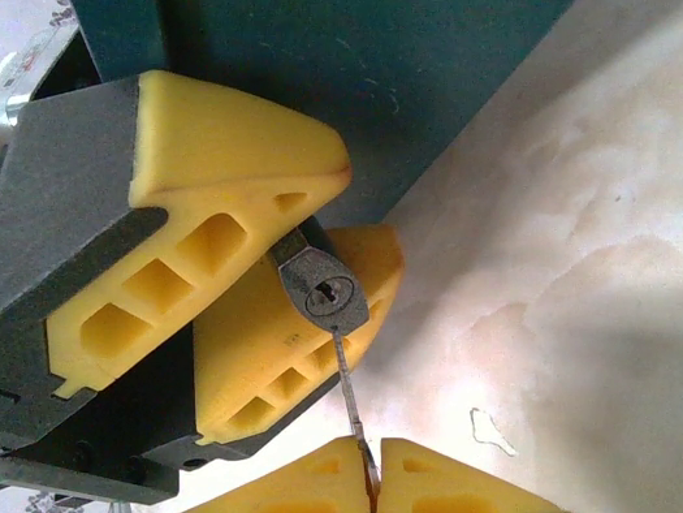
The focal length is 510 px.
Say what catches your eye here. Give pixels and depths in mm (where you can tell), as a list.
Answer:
- key (353, 400)
- keyhole (327, 294): 105 mm
- padlock (302, 272): 99 mm

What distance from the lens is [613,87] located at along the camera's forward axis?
10.9 centimetres

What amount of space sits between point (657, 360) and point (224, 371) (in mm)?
83

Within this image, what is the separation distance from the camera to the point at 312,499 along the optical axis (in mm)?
70

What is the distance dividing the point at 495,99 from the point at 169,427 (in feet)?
0.399

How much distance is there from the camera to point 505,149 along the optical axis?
13.8 cm

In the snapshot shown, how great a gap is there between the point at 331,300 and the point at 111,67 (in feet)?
0.191

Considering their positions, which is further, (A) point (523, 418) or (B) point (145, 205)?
(A) point (523, 418)

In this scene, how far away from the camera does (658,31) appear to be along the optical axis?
0.336 ft

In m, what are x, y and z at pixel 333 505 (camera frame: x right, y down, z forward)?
(-0.001, 0.034, 0.068)

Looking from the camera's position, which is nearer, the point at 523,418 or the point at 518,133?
the point at 523,418

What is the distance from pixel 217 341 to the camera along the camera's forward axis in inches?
4.44

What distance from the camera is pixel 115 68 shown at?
0.300 ft

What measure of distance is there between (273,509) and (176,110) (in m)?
0.063

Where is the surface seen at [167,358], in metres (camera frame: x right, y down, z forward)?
(-0.040, 0.024, 0.120)

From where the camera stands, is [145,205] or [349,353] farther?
[349,353]

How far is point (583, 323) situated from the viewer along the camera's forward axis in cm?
10.1

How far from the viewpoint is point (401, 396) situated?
0.499 feet
